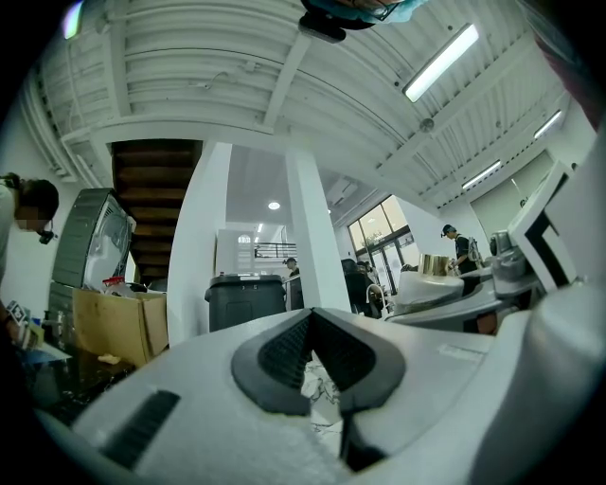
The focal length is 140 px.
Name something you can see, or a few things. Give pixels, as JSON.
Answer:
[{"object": "dark staircase", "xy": [151, 180]}, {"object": "ribbed white ceiling", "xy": [236, 85]}]

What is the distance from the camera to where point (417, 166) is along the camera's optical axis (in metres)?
2.074

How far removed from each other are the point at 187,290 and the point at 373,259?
636.4 cm

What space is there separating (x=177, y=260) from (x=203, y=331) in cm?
66.1

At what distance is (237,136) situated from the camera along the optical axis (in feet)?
3.764

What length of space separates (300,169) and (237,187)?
4734 mm

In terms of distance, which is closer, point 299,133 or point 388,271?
point 299,133

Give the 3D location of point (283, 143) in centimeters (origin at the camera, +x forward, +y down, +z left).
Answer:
(132.9, -103.4, 24.8)

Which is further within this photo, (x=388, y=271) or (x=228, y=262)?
(x=388, y=271)

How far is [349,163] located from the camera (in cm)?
179.2

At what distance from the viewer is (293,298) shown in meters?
1.305

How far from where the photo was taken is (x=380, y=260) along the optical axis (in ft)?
18.557

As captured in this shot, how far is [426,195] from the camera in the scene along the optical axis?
2.905 m

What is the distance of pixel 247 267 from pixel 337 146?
6.675 feet

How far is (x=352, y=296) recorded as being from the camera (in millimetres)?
1439

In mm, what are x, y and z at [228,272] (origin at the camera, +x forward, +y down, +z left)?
(1718, 405, 1027)

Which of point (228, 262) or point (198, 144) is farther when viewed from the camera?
point (228, 262)

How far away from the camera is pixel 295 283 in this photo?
1.299 metres
